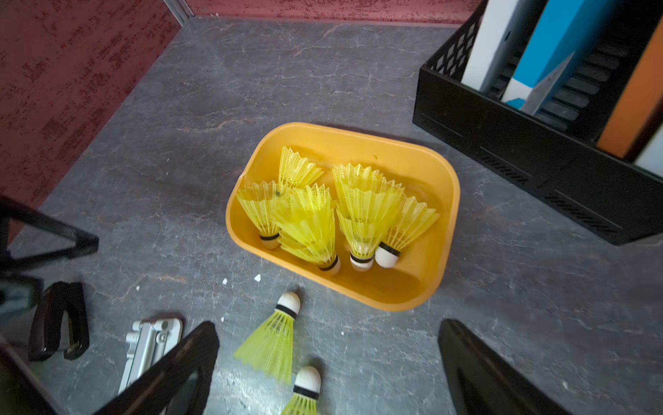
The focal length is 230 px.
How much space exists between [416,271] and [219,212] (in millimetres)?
294

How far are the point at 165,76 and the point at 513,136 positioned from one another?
67.9 cm

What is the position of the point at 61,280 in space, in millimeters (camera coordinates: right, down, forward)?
(-399, 109, 349)

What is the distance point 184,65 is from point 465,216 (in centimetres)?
64.6

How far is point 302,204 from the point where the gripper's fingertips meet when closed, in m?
0.174

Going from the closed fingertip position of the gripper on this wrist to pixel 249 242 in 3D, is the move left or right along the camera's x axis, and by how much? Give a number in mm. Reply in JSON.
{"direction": "left", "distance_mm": 91}

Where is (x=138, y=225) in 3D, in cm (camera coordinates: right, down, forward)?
(-31.6, 3.5, 39.0)

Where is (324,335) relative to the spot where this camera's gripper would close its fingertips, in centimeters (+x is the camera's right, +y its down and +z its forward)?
(-0.4, 9.1, 17.2)

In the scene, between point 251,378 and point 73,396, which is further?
point 73,396

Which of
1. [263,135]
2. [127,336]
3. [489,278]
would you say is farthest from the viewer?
[263,135]

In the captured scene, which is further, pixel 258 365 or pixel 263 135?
pixel 263 135

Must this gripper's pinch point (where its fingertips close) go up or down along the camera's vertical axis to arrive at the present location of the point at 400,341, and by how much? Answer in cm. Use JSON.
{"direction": "down", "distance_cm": 8.7}

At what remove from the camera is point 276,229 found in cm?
29.4

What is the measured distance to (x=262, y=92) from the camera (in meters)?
0.445

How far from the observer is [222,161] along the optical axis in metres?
0.402

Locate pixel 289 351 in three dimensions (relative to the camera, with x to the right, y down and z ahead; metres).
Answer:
(-0.039, 0.144, 0.243)

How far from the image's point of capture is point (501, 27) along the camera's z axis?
0.196 meters

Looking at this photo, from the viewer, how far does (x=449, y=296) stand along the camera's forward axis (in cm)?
25.4

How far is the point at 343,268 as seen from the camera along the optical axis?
11.23 inches

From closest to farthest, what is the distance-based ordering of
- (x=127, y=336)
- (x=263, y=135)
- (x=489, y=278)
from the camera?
(x=489, y=278) < (x=127, y=336) < (x=263, y=135)

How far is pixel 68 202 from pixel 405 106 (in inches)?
25.43

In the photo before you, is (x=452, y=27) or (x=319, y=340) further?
(x=452, y=27)

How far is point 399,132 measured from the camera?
1.130 feet

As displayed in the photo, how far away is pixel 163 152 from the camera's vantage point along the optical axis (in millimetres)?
445

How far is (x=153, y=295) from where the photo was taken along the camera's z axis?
13.15 inches

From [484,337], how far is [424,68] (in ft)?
0.899

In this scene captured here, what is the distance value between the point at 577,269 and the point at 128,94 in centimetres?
84.1
